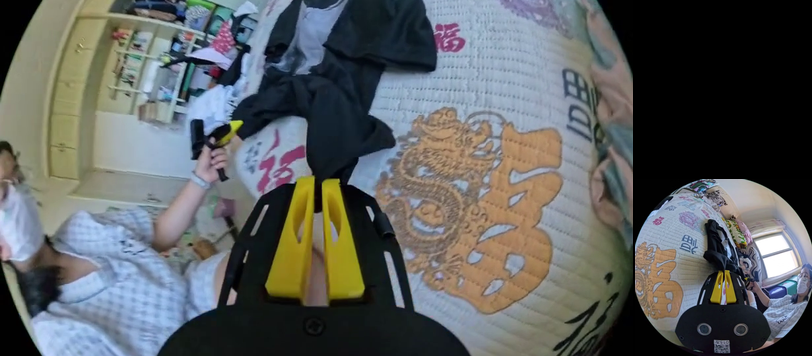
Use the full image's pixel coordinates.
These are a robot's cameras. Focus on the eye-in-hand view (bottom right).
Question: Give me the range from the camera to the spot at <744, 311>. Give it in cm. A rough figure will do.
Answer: That's 4 cm.

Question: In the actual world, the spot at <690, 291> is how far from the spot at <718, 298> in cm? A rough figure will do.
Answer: Best guess: 11 cm.

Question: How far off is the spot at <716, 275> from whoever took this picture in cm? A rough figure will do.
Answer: Roughly 10 cm.

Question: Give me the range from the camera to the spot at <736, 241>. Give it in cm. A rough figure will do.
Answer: The spot at <736, 241> sits about 107 cm away.

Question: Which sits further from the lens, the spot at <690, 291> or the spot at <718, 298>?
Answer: The spot at <690, 291> lies farther out.

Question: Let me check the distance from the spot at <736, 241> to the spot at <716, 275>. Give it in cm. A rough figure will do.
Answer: Looks like 120 cm.

